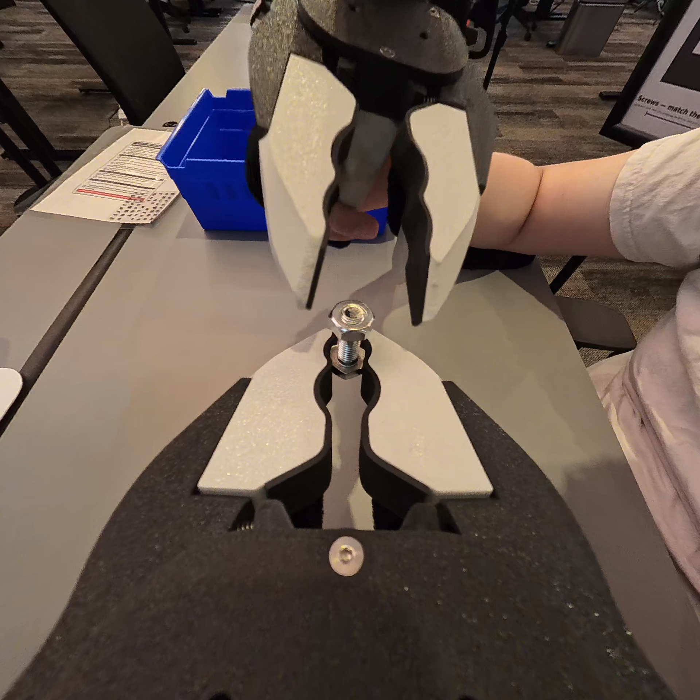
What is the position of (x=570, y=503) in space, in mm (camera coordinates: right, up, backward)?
(188, -131, -251)

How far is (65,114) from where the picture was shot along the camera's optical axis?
220.8cm

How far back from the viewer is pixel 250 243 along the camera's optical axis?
16.46 inches

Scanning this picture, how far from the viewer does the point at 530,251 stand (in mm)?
363

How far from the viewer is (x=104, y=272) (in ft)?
1.263

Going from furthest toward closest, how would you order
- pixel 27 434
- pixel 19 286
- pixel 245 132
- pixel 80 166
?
1. pixel 80 166
2. pixel 245 132
3. pixel 19 286
4. pixel 27 434

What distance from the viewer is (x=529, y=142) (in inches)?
81.09

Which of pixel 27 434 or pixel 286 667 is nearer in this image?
pixel 286 667

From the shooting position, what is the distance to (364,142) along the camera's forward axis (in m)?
0.141

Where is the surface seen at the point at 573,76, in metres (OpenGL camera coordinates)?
(2.065, 2.526, -2.711)

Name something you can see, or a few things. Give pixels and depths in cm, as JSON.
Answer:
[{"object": "hex nut", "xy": [352, 320], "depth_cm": 9.4}, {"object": "blue bin", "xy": [212, 167], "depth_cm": 34.1}, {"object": "silver bolt", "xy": [346, 346], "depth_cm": 10.4}, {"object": "grey table", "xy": [151, 341], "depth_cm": 32.9}, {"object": "printed sheet", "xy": [113, 178], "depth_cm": 49.5}]

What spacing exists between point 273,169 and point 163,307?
1.082 feet

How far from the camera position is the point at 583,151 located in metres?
2.003

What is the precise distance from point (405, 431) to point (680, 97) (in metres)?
0.803

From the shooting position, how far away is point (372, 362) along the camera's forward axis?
10.3 centimetres

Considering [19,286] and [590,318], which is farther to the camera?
[590,318]

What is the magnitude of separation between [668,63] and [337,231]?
2.400 ft

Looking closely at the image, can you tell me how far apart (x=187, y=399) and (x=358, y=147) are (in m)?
0.269
